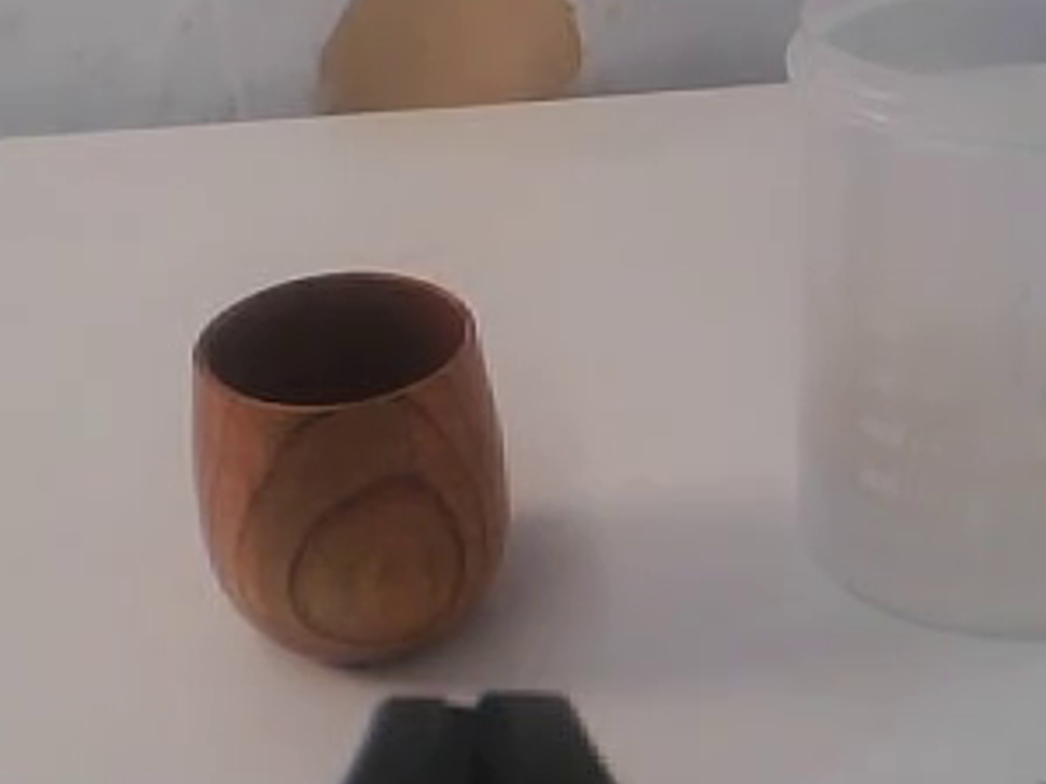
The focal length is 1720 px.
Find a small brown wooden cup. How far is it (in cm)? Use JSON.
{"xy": [351, 467], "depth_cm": 37.3}
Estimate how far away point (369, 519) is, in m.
0.379
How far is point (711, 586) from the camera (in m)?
0.428
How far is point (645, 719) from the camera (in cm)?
38.7
